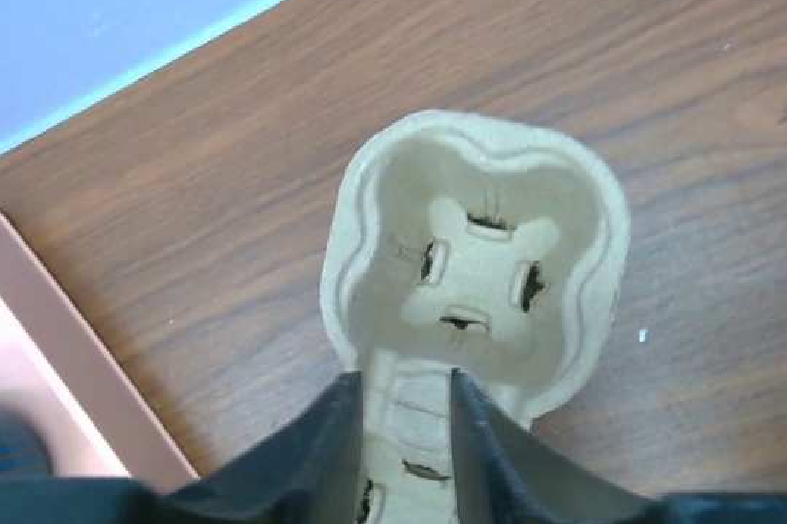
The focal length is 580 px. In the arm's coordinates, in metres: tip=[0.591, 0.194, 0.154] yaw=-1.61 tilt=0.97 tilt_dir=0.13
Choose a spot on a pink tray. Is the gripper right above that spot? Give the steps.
Pink tray: pixel (11, 344)
Going straight down, the gripper lands at: (469, 372)
Gap right in the image: about -0.247 m
Gap up in the image: about 0.013 m
Image right, in the arm's axes = (cos(yaw), sin(yaw)) = (cos(-1.61), sin(-1.61)) = (-0.039, -0.999)
Image up, in the arm's axes = (-sin(yaw), cos(yaw)) = (0.999, -0.039)
Move = gap right * image right + gap up * image up = -0.247 * (-0.039, -0.999) + 0.013 * (0.999, -0.039) = (0.023, 0.246) m
New position = tip + move = (0.591, 0.194) + (0.023, 0.246) = (0.614, 0.440) m
Distance to move = sqrt(0.023^2 + 0.246^2) = 0.247 m
Lined up (within 0.02 m)? 0.247 >= 0.02, so no
